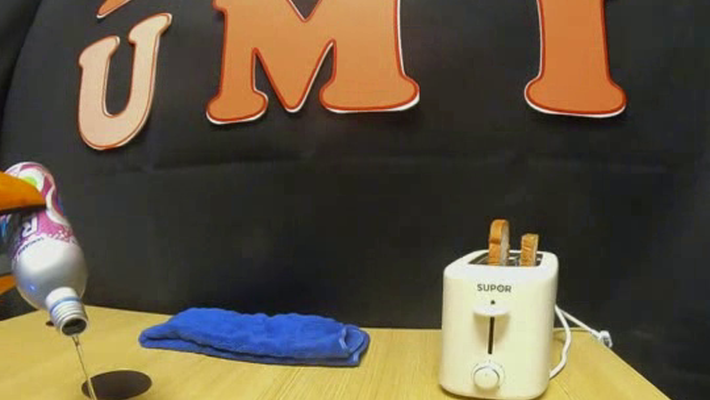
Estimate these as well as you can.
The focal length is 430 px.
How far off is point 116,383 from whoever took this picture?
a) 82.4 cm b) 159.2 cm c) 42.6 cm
c)

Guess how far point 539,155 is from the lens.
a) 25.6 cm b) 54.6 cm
b)

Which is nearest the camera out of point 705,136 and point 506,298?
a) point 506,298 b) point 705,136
a)

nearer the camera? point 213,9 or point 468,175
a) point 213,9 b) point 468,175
b)

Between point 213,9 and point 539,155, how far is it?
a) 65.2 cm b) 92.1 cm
a)

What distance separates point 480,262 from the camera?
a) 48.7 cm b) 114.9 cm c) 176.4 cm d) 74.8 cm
a)

